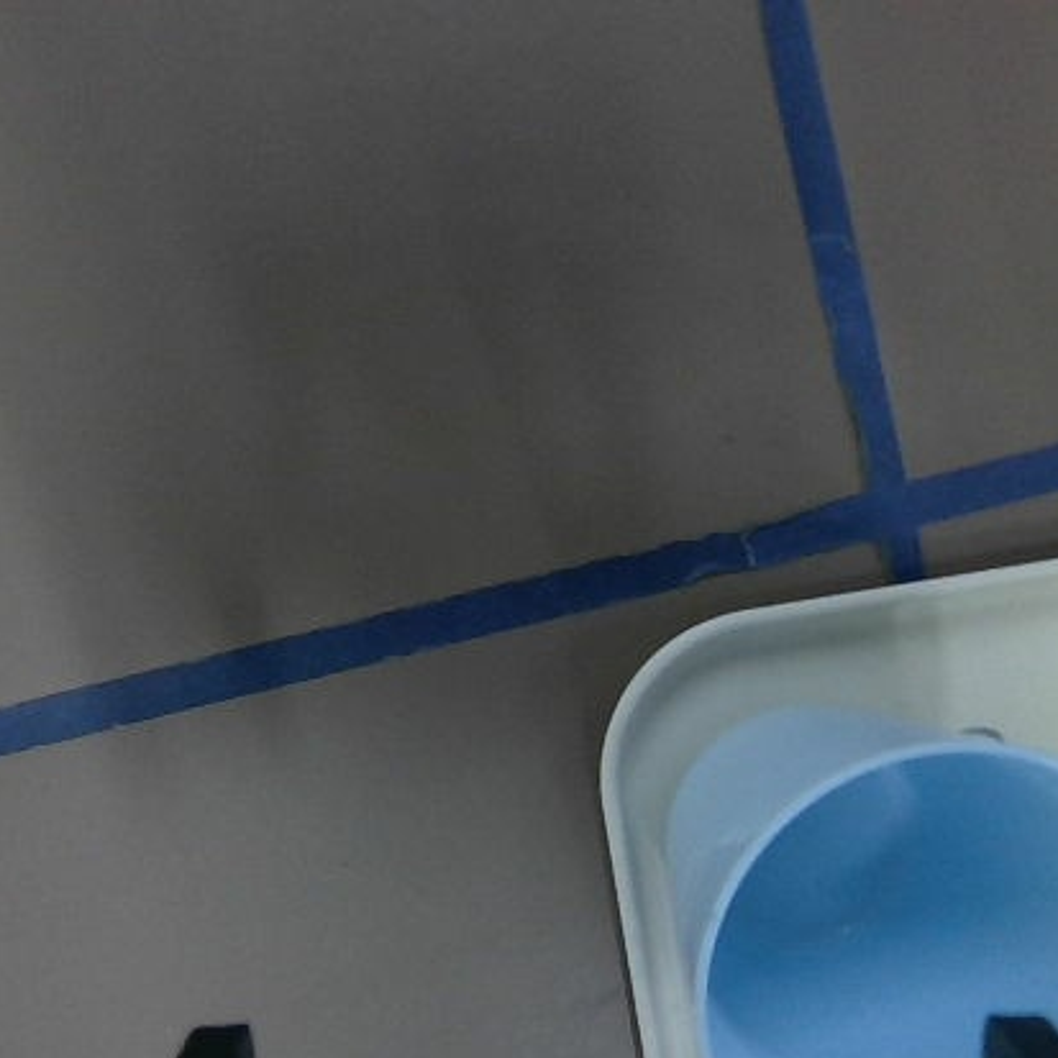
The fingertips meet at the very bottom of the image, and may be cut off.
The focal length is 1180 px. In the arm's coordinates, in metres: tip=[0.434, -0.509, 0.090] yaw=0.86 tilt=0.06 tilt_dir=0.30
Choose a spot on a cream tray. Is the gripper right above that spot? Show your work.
Cream tray: at (636, 846)
Spot straight below the gripper: (557, 833)
Gap right in the picture ≈ 0.017 m
Gap up in the picture ≈ -0.003 m
Picture right, in the arm's axes = (cos(yaw), sin(yaw)) = (cos(0.86), sin(0.86)) = (0.652, 0.758)
Picture up, in the arm's axes = (-sin(yaw), cos(yaw)) = (-0.758, 0.652)
Move = gap right · picture right + gap up · picture up = 0.017 · (0.652, 0.758) + (-0.003) · (-0.758, 0.652) = (0.013, 0.011) m
Goal = tip + move = (0.434, -0.509) + (0.013, 0.011) = (0.447, -0.498) m
Length of the move = √(0.013² + 0.011²) = 0.017 m
Lined up (within 0.02 m)? 0.017 < 0.02, so yes
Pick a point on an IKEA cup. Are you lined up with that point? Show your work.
IKEA cup: at (941, 995)
Spot straight below the gripper: (557, 833)
Gap right in the picture ≈ 0.077 m
Gap up in the picture ≈ -0.031 m
Picture right, in the arm's axes = (cos(yaw), sin(yaw)) = (cos(0.86), sin(0.86)) = (0.652, 0.758)
Picture up, in the arm's axes = (-sin(yaw), cos(yaw)) = (-0.758, 0.652)
Move = gap right · picture right + gap up · picture up = 0.077 · (0.652, 0.758) + (-0.031) · (-0.758, 0.652) = (0.074, 0.038) m
Goal = tip + move = (0.434, -0.509) + (0.074, 0.038) = (0.508, -0.471) m
Length of the move = √(0.074² + 0.038²) = 0.083 m
Lined up (within 0.02 m)? 0.083 ≥ 0.02, so no
